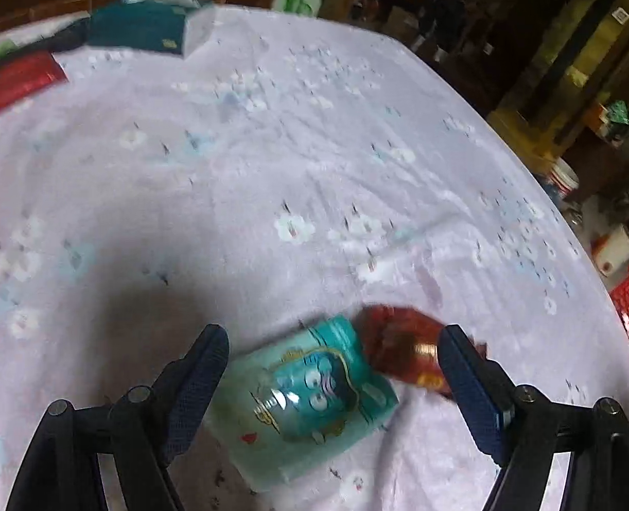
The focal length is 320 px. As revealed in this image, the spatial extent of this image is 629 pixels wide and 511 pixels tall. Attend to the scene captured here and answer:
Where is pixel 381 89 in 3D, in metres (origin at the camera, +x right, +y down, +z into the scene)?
(0.082, -0.207, 0.352)

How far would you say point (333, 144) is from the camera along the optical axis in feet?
0.82

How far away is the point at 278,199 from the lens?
0.658 feet

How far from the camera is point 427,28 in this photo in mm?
2389

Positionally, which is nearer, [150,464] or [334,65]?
[150,464]

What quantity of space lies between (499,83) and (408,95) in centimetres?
267.4

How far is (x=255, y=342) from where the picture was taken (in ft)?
0.48

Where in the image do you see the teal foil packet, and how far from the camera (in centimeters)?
(307, 395), 11.8 centimeters

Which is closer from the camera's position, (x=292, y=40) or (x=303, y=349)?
(x=303, y=349)

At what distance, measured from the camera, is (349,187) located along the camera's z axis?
0.744ft

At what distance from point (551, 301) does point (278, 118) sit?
0.29 m

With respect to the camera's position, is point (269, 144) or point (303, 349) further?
point (269, 144)

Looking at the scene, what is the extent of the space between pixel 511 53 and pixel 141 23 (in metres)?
3.42

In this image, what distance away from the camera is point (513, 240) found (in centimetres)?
25.6

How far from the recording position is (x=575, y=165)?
5.960ft

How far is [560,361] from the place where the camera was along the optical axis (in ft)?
0.62

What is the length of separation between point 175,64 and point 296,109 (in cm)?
14.8

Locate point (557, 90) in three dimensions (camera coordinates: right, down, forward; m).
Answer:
(1.454, -0.993, 1.297)
